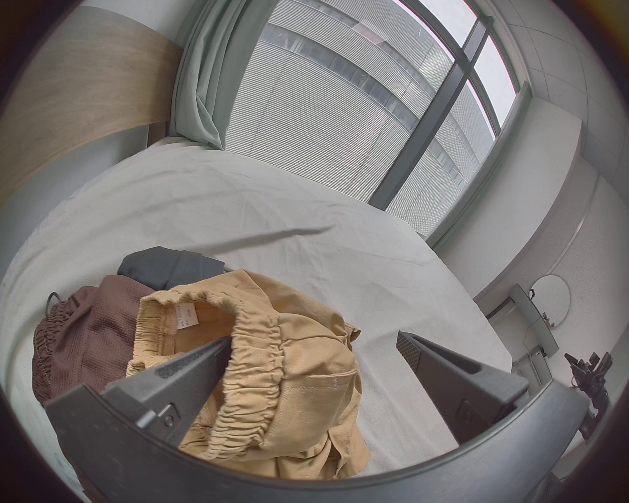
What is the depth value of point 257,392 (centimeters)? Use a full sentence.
In this image, the depth of point 257,392 is roughly 6.2 cm.
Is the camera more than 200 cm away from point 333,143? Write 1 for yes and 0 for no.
0
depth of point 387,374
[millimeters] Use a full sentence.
From the viewpoint of this photo, point 387,374 is 257 mm away.
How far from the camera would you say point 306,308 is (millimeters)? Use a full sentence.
From the lens, point 306,308 is about 220 mm away.
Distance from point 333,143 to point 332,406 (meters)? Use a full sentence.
Taking depth into account, point 332,406 and point 333,143 are 1.263 m apart.
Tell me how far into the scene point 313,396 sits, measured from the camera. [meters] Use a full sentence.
The range from the camera to point 313,396 is 0.076 m.
